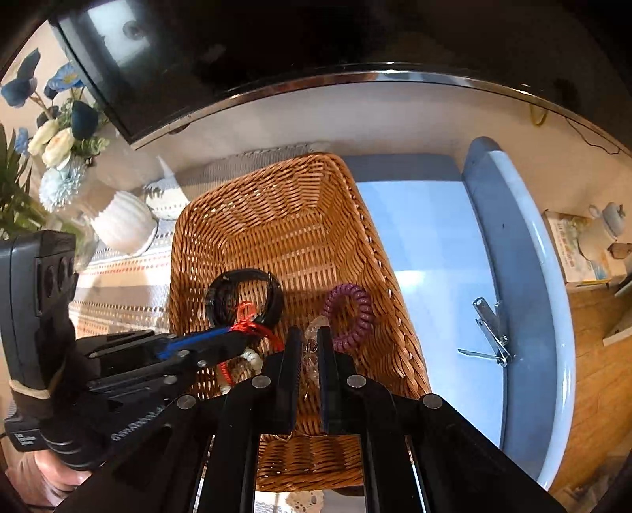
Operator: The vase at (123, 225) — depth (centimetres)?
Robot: approximately 28 cm
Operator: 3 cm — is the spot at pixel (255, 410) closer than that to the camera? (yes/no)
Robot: no
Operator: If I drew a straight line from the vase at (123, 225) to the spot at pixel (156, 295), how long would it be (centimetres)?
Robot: approximately 12 cm
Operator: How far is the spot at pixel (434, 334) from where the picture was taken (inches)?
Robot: approximately 8 in
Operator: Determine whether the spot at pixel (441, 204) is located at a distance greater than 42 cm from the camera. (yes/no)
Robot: no
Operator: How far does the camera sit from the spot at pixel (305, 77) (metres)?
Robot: approximately 0.13 m
